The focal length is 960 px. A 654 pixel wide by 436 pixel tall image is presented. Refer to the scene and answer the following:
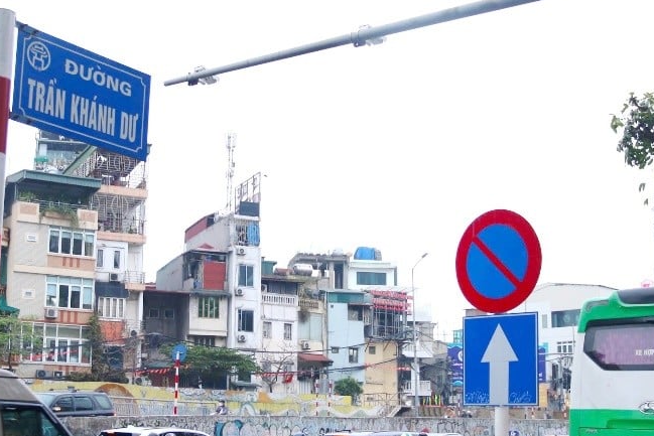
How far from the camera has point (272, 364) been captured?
63222mm

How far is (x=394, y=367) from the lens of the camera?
7128 centimetres

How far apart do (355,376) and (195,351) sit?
17.1 metres

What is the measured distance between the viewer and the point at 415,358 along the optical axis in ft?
171

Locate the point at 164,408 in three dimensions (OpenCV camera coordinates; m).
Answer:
(-6.84, 8.03, 40.57)

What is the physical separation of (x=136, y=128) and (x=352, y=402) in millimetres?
56060

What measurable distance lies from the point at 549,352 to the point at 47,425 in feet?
214

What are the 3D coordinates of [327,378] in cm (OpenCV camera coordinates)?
(0, 1110, 6649)

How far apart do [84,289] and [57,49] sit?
5057cm

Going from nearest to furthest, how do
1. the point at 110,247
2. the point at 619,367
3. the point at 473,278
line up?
the point at 473,278 < the point at 619,367 < the point at 110,247

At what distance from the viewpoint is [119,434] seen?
20.1 meters

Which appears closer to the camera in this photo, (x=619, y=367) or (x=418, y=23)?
(x=418, y=23)

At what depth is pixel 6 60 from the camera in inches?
172

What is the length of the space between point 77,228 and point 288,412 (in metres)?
15.7

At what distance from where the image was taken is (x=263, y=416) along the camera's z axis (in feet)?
122

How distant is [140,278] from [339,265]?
78.8ft

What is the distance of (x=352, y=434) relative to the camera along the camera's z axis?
63.3 feet

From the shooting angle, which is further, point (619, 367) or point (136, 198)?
point (136, 198)

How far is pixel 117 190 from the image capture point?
59339mm

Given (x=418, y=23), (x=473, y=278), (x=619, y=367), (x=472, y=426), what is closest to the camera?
(x=473, y=278)

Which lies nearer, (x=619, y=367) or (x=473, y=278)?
(x=473, y=278)

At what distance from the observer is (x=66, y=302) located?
173 feet

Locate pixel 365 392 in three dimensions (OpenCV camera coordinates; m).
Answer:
(2.79, 12.70, 69.86)
